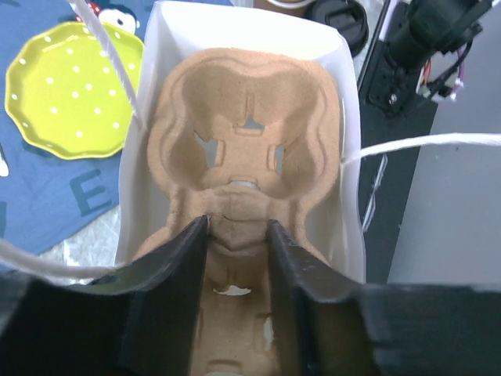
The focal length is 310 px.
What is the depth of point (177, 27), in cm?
17.8
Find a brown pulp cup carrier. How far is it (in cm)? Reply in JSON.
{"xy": [221, 88], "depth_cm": 19.4}
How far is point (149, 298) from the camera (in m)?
0.066
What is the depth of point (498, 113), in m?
0.493
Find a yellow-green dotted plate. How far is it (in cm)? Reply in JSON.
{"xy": [66, 102], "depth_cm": 40.4}
